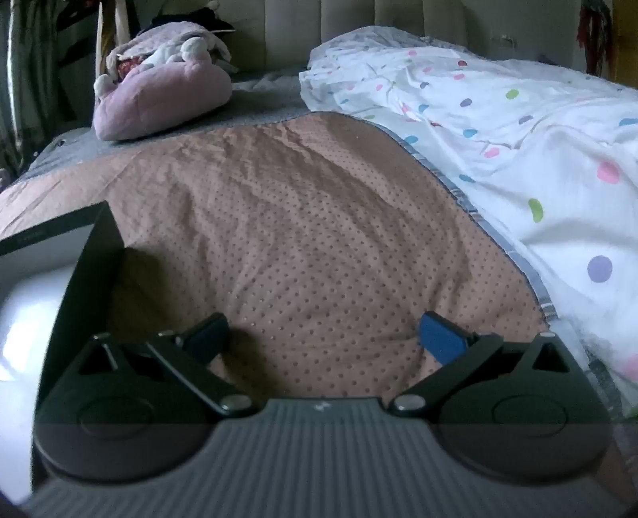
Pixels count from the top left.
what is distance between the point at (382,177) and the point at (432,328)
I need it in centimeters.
Around 17.6 centimeters, point to point.
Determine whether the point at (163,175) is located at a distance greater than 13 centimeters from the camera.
yes
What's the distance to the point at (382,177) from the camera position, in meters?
Around 0.265 meters.
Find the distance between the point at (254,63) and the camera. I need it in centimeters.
Estimated at 143.1 centimeters.
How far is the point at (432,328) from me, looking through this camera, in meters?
About 0.119 meters from the camera.
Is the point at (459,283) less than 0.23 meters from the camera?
yes
